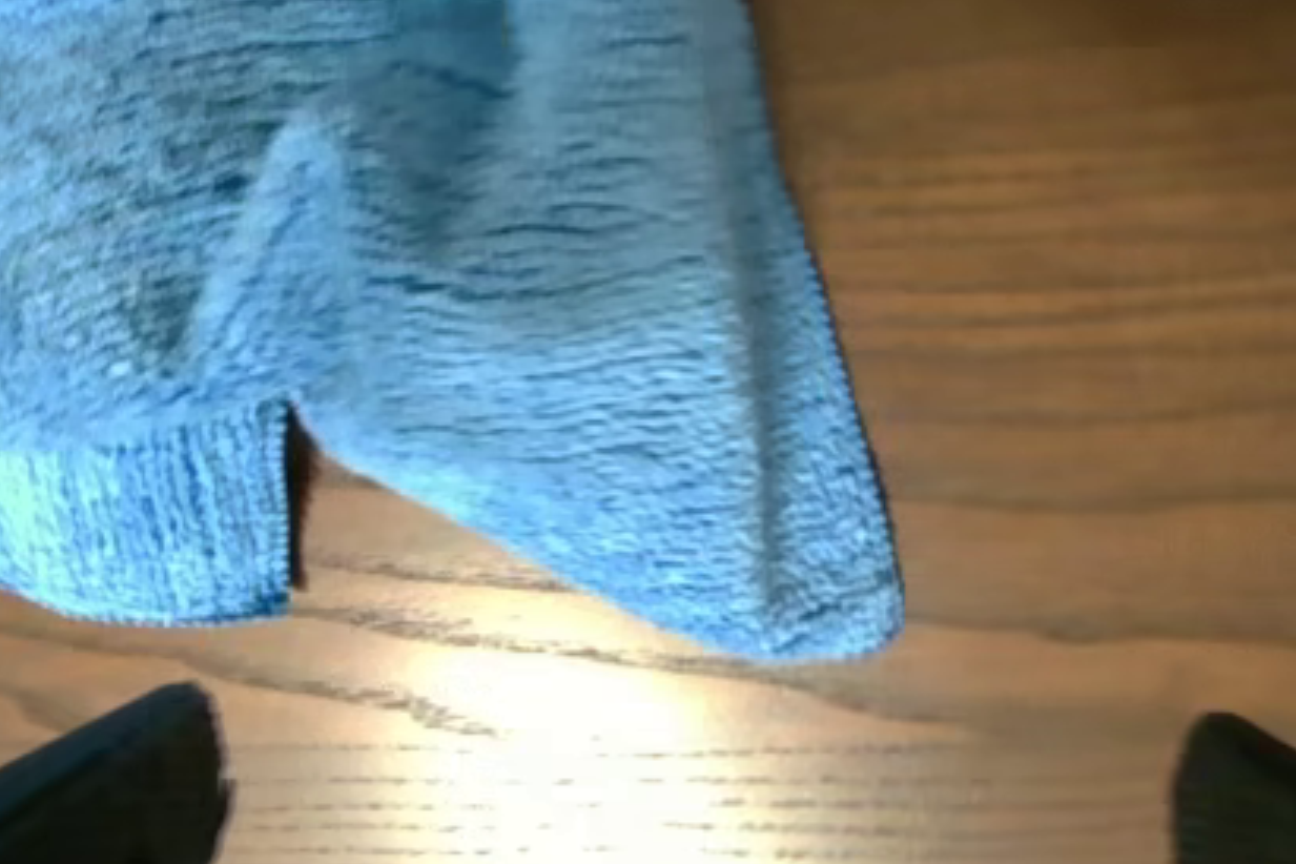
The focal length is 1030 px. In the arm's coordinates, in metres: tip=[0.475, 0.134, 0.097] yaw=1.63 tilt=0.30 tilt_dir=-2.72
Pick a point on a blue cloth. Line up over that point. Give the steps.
Blue cloth: at (216, 134)
Going straight down, the gripper lands at: (752, 520)
Gap right in the image ≈ -0.100 m
Gap up in the image ≈ 0.071 m
Image right, in the arm's axes = (cos(yaw), sin(yaw)) = (cos(1.63), sin(1.63)) = (-0.059, 0.998)
Image up, in the arm's axes = (-sin(yaw), cos(yaw)) = (-0.998, -0.059)
Move = gap right * image right + gap up * image up = -0.100 * (-0.059, 0.998) + 0.071 * (-0.998, -0.059) = (-0.065, -0.104) m
New position = tip + move = (0.475, 0.134) + (-0.065, -0.104) = (0.410, 0.030) m
Length of the move = sqrt((-0.065)^2 + (-0.104)^2) = 0.123 m
Lined up before the move (within 0.02 m)? 0.123 >= 0.02, so no
